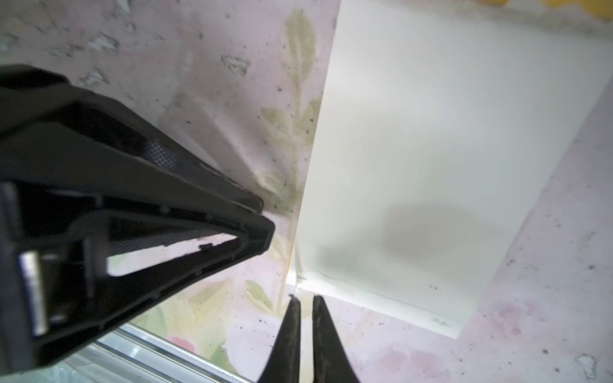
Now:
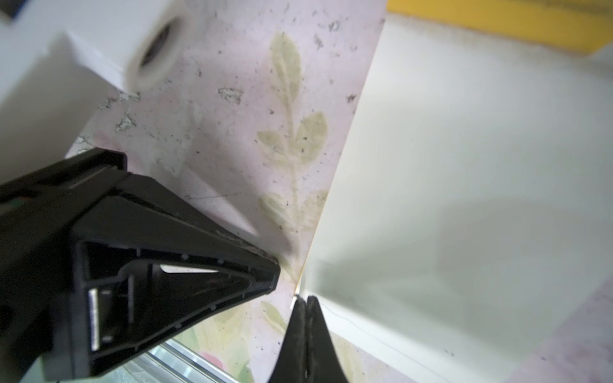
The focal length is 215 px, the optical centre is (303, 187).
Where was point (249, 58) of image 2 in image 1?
[261, 29]
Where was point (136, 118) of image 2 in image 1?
[110, 74]
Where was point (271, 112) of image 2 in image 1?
[279, 89]
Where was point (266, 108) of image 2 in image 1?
[273, 84]
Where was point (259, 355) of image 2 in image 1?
[237, 334]
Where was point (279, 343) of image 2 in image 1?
[260, 320]
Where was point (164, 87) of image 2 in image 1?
[152, 43]
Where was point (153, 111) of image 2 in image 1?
[134, 69]
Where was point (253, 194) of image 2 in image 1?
[248, 172]
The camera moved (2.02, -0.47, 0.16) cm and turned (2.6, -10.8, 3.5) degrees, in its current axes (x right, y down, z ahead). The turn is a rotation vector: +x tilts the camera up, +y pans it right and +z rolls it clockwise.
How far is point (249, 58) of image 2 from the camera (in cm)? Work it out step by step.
Same point in image 1: (261, 29)
Lens distortion: small, but non-square pixels can throw off triangulation
Depth by eye ≈ 9.6 cm
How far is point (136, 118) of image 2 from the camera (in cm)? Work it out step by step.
Same point in image 1: (110, 74)
Lens distortion: small, but non-square pixels can throw off triangulation
Depth by eye ≈ 12.9 cm
